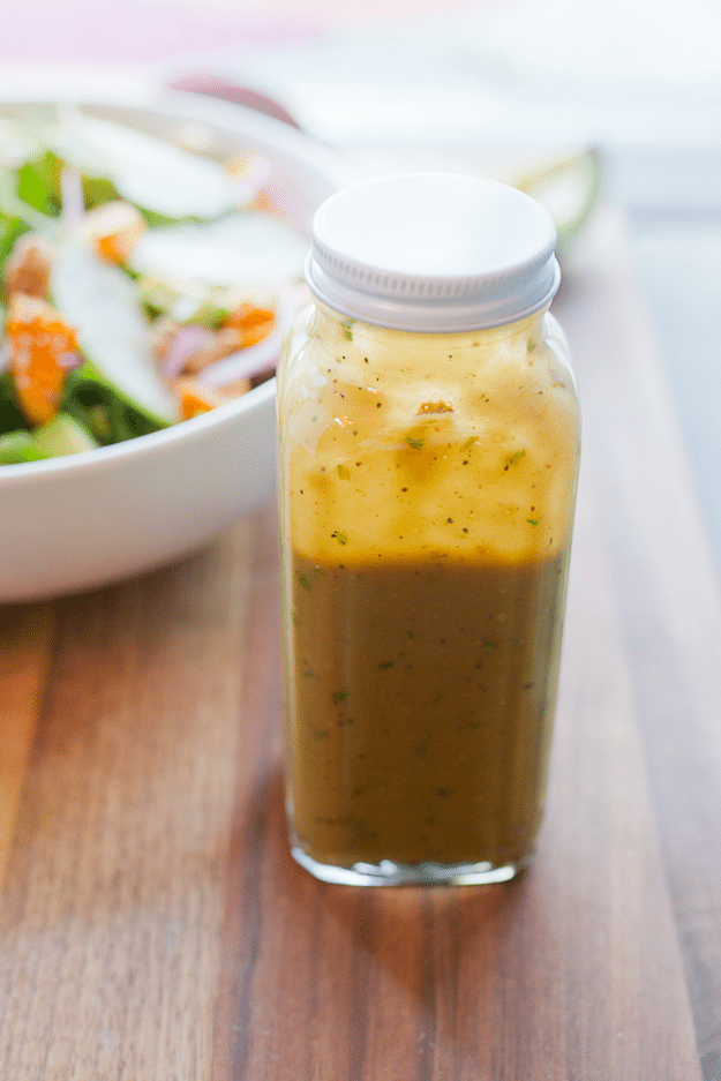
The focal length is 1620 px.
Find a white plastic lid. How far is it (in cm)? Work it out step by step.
Location: (433, 254)
Opposite edges: (310, 252), (555, 256)
Size in the image = √((555 - 310)² + (256 - 252)²) = 245 px
True size ≈ 4.3 cm
Distance = focal length · true size / size in the image = 1620 · 4.3 / 245 = 28.4 cm
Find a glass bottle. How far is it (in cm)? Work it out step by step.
Location: (422, 532)
Opposite edges: (411, 878), (434, 174)
Size in the image = √((434 - 411)² + (878 - 174)²) = 704 px
True size ≈ 13.2 cm
Distance = focal length · true size / size in the image = 1620 · 13.2 / 704 = 30.4 cm
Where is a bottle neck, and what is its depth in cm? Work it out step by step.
Location: (433, 339)
Opposite edges: (315, 328), (546, 335)
Size in the image = √((546 - 315)² + (335 - 328)²) = 231 px
True size ≈ 4.1 cm
Distance = focal length · true size / size in the image = 1620 · 4.1 / 231 = 28.8 cm
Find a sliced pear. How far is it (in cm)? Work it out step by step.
Location: (144, 167)
Opposite edges: (52, 130), (237, 204)
Size in the image = √((237 - 52)² + (204 - 130)²) = 199 px
True size ≈ 5.5 cm
Distance = focal length · true size / size in the image = 1620 · 5.5 / 199 = 44.8 cm
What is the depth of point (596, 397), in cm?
46.7
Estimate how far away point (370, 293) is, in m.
0.278
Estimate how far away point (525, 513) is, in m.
0.302
